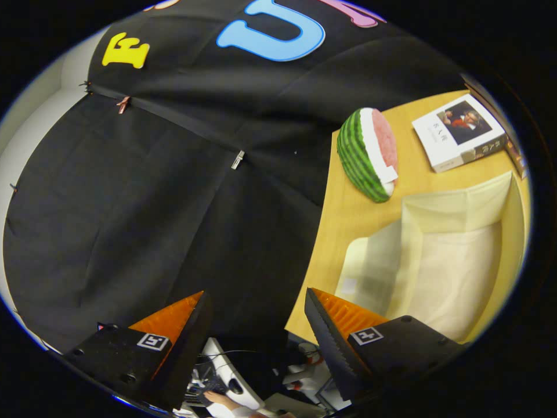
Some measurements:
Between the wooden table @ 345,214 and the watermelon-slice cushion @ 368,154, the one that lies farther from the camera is the wooden table.
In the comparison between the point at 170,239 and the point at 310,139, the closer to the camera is the point at 170,239.
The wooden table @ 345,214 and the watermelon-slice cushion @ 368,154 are 22.4 cm apart.
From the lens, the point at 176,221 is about 73.1 cm away.
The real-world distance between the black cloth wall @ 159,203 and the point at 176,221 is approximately 11.9 cm.
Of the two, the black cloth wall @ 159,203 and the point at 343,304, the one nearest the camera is the point at 343,304.
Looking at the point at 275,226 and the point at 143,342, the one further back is the point at 275,226.
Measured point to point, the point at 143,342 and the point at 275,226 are 93.9 cm apart.
